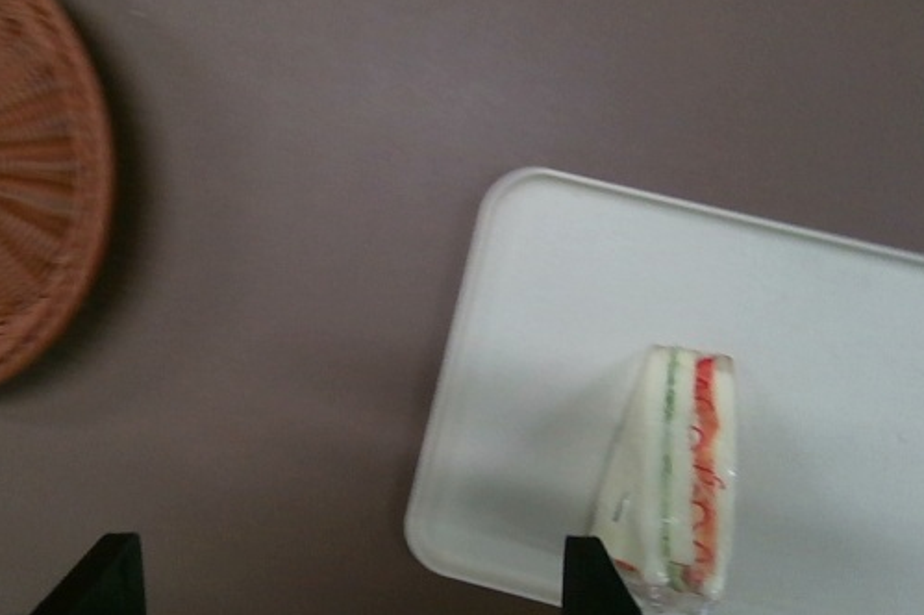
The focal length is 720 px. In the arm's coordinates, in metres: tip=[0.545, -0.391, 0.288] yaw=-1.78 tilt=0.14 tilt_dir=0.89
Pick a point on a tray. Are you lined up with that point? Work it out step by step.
Tray: at (861, 345)
Going straight down, the gripper lands at: (446, 350)
Gap right in the picture ≈ 0.242 m
Gap up in the picture ≈ 0.006 m
Picture right, in the arm's axes = (cos(yaw), sin(yaw)) = (cos(-1.78), sin(-1.78)) = (-0.208, -0.978)
Picture up, in the arm's axes = (-sin(yaw), cos(yaw)) = (0.978, -0.208)
Move = gap right × picture right + gap up × picture up = 0.242 × (-0.208, -0.978) + 0.006 × (0.978, -0.208) = (-0.044, -0.238) m
Goal = tip + move = (0.545, -0.391) + (-0.044, -0.238) = (0.501, -0.629) m
Length of the move = √((-0.044)² + (-0.238)²) = 0.242 m
Lined up (within 0.02 m)? 0.242 ≥ 0.02, so no
